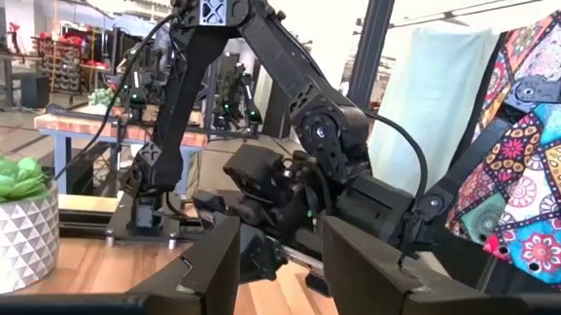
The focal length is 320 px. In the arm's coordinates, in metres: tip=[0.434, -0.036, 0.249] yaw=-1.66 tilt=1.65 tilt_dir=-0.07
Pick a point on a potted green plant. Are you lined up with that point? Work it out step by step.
Potted green plant: pixel (1, 207)
Going straight down, the gripper lands: below the picture
Offset right in the picture ≈ -0.301 m
Offset up in the picture ≈ 0.249 m
Picture right, in the arm's axes = (cos(yaw), sin(yaw)) = (cos(-1.66), sin(-1.66)) = (-0.089, -0.996)
Picture up, in the arm's axes = (-sin(yaw), cos(yaw)) = (0.996, -0.089)
Move = offset right × picture right + offset up × picture up = -0.301 × (-0.089, -0.996) + 0.249 × (0.996, -0.089) = (0.275, 0.278) m
Goal = tip + move = (0.434, -0.036) + (0.275, 0.278) = (0.709, 0.242) m
Distance to move = √(0.275² + 0.278²) = 0.391 m
Lined up (within 0.02 m)? 0.391 ≥ 0.02, so no
